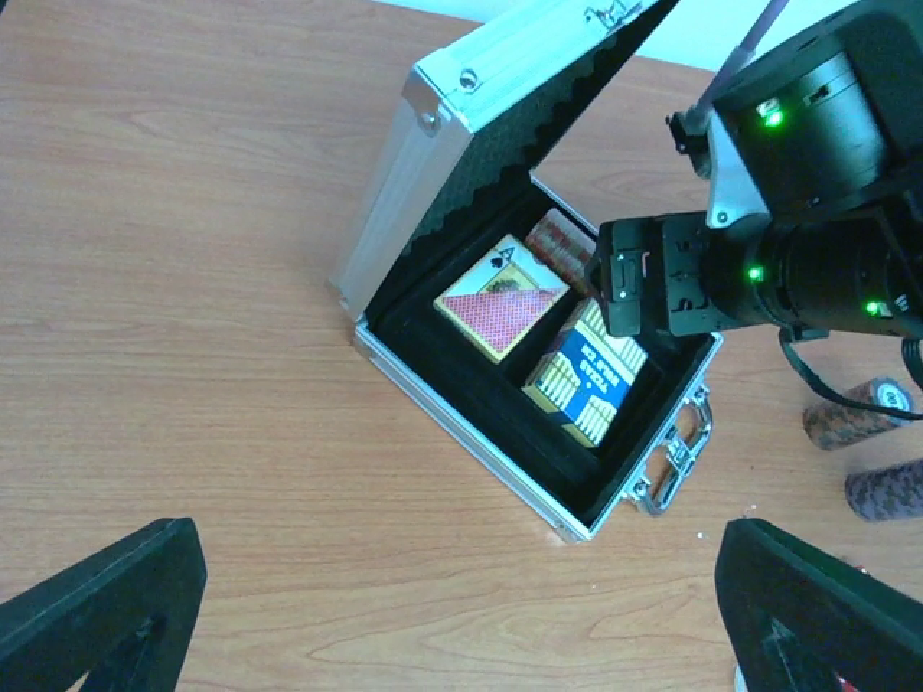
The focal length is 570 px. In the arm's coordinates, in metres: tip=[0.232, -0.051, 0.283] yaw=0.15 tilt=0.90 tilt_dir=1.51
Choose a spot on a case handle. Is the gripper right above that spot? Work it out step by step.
Case handle: at (684, 453)
Spot straight below the gripper: (347, 595)
Error right in the image: about 0.235 m
Error up in the image: about 0.097 m
Image right, in the arm's axes = (cos(yaw), sin(yaw)) = (cos(0.15), sin(0.15)) = (0.989, 0.149)
Image up, in the arm's axes = (-sin(yaw), cos(yaw)) = (-0.149, 0.989)
Move = error right * image right + error up * image up = 0.235 * (0.989, 0.149) + 0.097 * (-0.149, 0.989) = (0.218, 0.131) m
Goal = tip + move = (0.232, -0.051) + (0.218, 0.131) = (0.450, 0.080) m
Length of the move = sqrt(0.218^2 + 0.131^2) = 0.254 m
Lined up (within 0.02 m)? 0.254 >= 0.02, so no
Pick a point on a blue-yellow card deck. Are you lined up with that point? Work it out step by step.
Blue-yellow card deck: at (581, 381)
Spot straight below the gripper: (347, 595)
Error right in the image: about 0.148 m
Error up in the image: about 0.137 m
Image right, in the arm's axes = (cos(yaw), sin(yaw)) = (cos(0.15), sin(0.15)) = (0.989, 0.149)
Image up, in the arm's axes = (-sin(yaw), cos(yaw)) = (-0.149, 0.989)
Move = error right * image right + error up * image up = 0.148 * (0.989, 0.149) + 0.137 * (-0.149, 0.989) = (0.126, 0.158) m
Goal = tip + move = (0.232, -0.051) + (0.126, 0.158) = (0.358, 0.107) m
Length of the move = sqrt(0.126^2 + 0.158^2) = 0.202 m
Lined up (within 0.02 m)? 0.202 >= 0.02, so no
